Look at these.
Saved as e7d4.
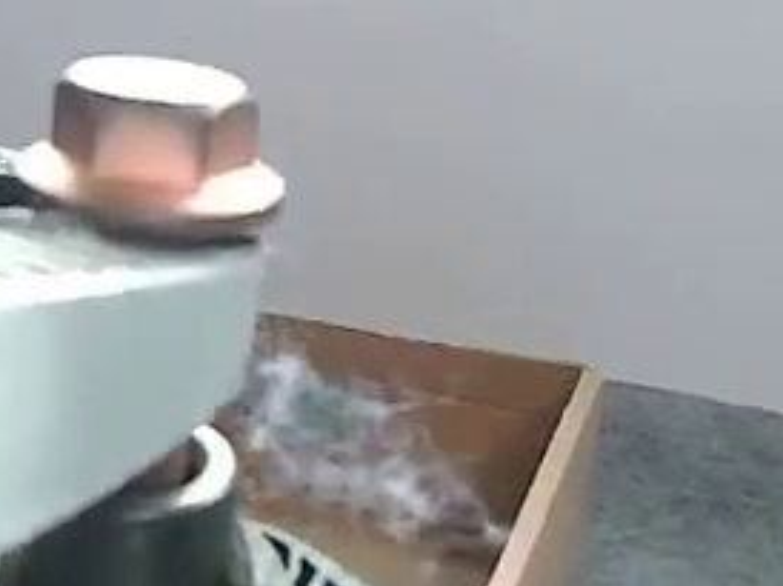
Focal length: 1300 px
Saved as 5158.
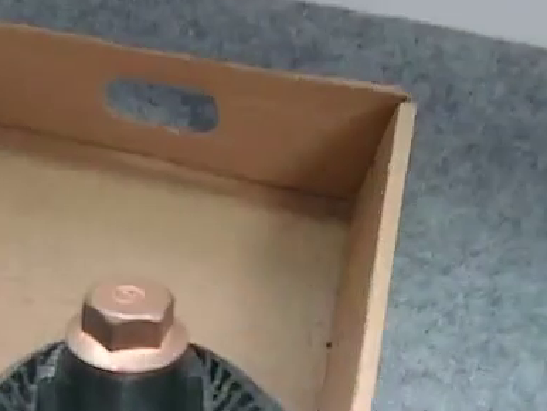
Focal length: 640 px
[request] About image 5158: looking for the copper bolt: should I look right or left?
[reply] left
